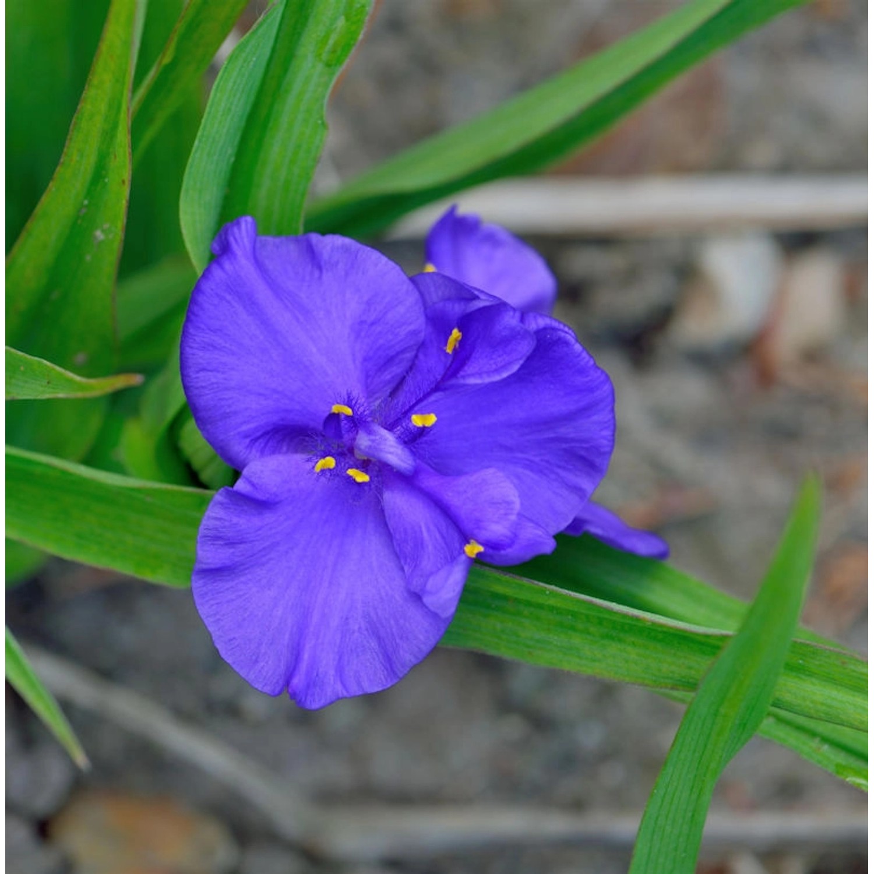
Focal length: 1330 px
How far is the long green leaf blade at pixel 483,608 from where the picture was taken? Report lengths in millimetres. Answer in a sentence.
The camera is separated from the long green leaf blade at pixel 483,608 by 164 mm.

Would you mind estimating how wide the purple flower at pixel 370,452 is? Report lengths in millimetres. Answer in a sentence.
The purple flower at pixel 370,452 measures 51 mm across.

Report the depth value at the purple flower at pixel 370,452. Report lengths in millimetres. Answer in a sentence.
Along the camera's viewing axis, the purple flower at pixel 370,452 is 153 mm out.

